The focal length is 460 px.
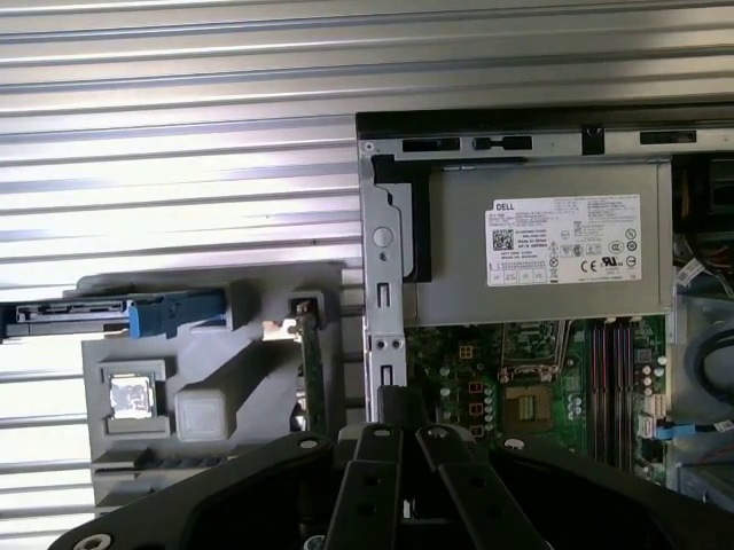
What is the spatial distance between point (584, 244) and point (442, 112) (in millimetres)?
95

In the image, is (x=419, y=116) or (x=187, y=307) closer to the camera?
(x=419, y=116)

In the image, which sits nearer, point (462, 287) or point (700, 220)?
point (462, 287)

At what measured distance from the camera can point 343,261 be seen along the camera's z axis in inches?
14.82

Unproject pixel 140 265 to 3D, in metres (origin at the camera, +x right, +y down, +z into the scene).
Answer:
(-0.189, -0.013, 0.375)

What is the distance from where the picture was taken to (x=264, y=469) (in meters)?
0.099

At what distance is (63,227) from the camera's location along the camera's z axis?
0.373 metres

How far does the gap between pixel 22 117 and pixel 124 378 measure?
23.1 cm

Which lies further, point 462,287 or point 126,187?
point 126,187

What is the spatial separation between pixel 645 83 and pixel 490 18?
0.453ft

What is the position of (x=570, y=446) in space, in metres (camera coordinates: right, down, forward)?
(0.169, 0.139, 0.376)

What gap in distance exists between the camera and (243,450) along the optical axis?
37.3 centimetres

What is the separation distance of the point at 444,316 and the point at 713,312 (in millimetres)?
289

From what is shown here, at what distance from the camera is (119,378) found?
0.363m

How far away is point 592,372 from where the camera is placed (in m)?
0.367

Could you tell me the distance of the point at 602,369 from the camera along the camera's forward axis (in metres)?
0.367

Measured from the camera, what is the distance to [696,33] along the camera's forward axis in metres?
0.367

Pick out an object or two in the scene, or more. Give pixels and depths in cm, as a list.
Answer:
- gray holder (217, 384): 24.9 cm
